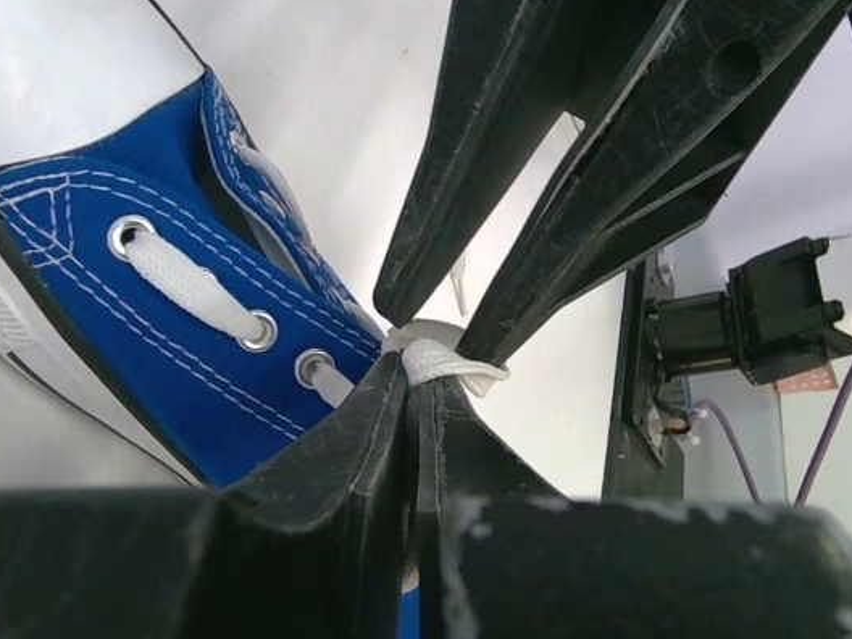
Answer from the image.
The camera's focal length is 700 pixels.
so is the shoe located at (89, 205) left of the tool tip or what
yes
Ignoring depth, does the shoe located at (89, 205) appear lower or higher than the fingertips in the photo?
In the photo, the shoe located at (89, 205) appears higher than the fingertips.
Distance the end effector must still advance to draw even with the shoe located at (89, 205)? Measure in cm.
About 2.0 centimetres, forward only.
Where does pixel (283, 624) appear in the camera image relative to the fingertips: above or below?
Pixel (283, 624) appears below the fingertips in the camera image.
